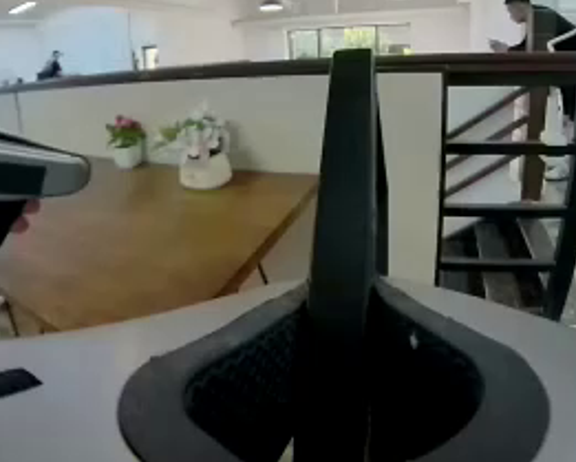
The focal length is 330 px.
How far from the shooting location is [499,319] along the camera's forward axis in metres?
0.08

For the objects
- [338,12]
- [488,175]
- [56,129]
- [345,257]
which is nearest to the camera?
[345,257]

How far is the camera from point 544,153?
65.4 cm

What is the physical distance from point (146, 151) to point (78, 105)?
39.1cm

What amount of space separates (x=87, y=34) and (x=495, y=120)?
5.74 meters

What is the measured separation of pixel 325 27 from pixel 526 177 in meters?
4.63

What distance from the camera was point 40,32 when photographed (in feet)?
12.64

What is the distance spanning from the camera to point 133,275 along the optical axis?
522 mm

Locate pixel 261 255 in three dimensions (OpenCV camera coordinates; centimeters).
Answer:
(-4.4, 4.1, 57.6)

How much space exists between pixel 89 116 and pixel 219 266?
0.95 m

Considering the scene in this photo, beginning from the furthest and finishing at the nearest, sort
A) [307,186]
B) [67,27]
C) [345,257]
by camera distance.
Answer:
[67,27] → [307,186] → [345,257]

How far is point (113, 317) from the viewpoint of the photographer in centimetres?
44.0

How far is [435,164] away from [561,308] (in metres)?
0.64

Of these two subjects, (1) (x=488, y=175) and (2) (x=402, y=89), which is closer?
(2) (x=402, y=89)

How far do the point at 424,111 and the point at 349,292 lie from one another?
67.5 centimetres

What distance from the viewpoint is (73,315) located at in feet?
1.45

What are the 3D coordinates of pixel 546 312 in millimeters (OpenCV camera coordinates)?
(755, 303, 872)

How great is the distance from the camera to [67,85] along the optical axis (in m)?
1.10

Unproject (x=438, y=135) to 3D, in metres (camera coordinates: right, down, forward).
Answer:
(0.331, -0.197, 0.665)

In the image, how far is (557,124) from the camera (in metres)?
0.63

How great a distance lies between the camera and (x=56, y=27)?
3.96m

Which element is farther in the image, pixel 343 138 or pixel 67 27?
pixel 67 27

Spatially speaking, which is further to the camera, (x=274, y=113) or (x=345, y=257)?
(x=274, y=113)
